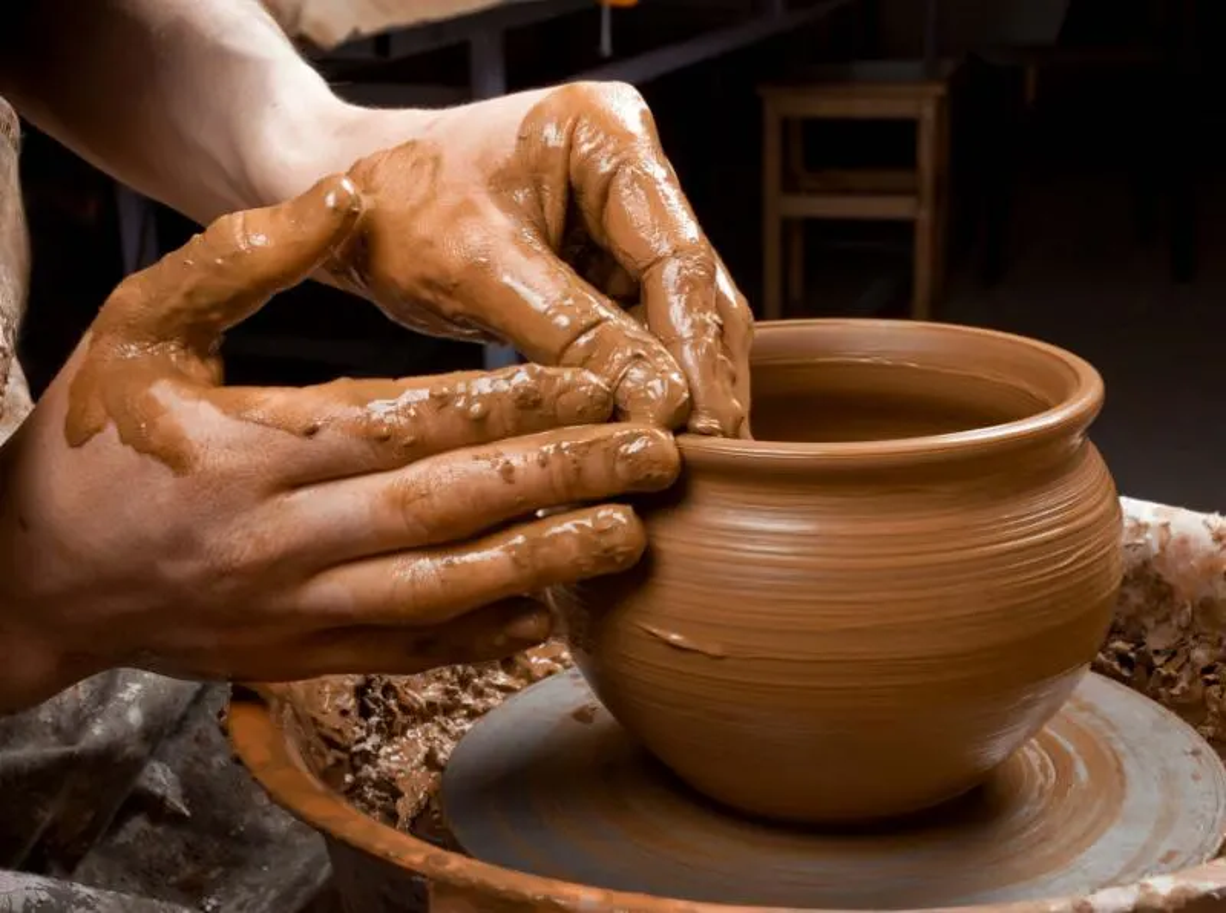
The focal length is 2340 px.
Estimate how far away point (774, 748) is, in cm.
62.8
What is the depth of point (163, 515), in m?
0.62
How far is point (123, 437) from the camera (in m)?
0.63
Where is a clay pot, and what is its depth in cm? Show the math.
Position in the image: (866, 573)
Opposite edges: (659, 757), (1096, 376)
Size in the image = sqrt((1096 - 659)**2 + (757 - 376)**2) = 580 px
Actual size ~ 15.5 cm
Distance = focal length * actual size / size in the image = 2340 * 15.5 / 580 = 62.5 cm
